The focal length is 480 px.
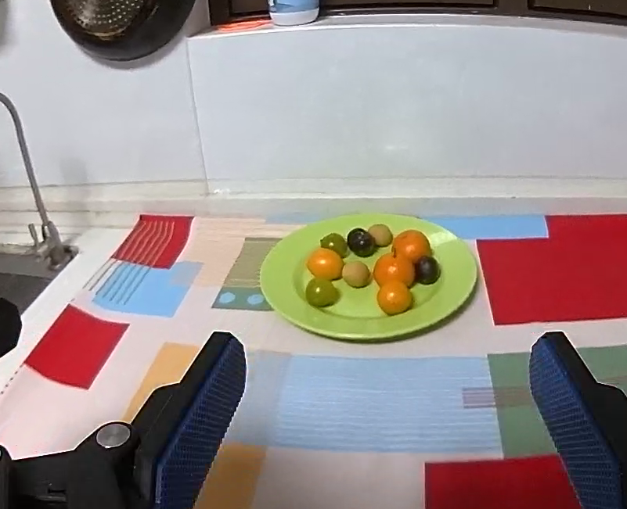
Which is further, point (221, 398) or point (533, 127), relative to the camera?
point (533, 127)

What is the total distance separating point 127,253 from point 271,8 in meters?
0.338

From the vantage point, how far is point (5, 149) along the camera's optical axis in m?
0.645

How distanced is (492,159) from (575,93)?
0.422 feet

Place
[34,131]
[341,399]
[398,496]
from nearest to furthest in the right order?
[398,496] < [341,399] < [34,131]

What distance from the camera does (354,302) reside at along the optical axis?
1.507ft

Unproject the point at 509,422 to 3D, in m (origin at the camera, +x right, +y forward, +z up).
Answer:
(0.139, 0.319, -0.128)

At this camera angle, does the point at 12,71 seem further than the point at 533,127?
Yes

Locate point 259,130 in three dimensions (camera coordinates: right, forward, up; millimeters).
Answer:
(-67, 562, 147)

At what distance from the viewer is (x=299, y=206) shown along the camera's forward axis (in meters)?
0.590

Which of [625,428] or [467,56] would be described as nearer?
[625,428]

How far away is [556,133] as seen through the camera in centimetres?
49.8

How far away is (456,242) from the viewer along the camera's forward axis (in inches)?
19.72

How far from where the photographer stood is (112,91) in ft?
1.860

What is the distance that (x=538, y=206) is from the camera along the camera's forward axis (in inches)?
21.01

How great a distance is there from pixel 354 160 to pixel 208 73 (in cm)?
20.5

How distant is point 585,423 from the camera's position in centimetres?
7.9

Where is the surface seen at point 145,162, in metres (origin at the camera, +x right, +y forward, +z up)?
(-0.229, 0.614, 0.118)

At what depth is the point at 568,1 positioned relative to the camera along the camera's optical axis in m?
0.464

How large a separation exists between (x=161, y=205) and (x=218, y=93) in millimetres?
174

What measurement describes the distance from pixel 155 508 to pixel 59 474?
0.069ft

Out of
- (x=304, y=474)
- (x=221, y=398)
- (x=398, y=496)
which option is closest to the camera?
(x=221, y=398)

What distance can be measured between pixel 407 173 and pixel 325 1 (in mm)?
236
